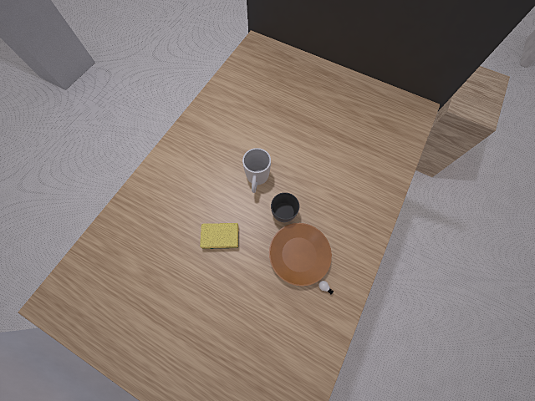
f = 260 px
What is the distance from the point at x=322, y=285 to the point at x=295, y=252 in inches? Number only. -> 4
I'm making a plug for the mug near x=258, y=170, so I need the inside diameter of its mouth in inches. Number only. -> 3
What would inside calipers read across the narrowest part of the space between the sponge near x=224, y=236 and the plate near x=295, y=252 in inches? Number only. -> 3
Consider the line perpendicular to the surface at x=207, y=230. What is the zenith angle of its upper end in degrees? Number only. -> 0
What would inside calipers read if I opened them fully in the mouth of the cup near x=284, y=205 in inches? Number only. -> 3
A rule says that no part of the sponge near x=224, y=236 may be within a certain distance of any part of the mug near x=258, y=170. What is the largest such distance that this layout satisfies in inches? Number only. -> 4
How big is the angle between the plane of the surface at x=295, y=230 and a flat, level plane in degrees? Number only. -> 35
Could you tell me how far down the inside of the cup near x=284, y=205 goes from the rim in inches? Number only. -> 2
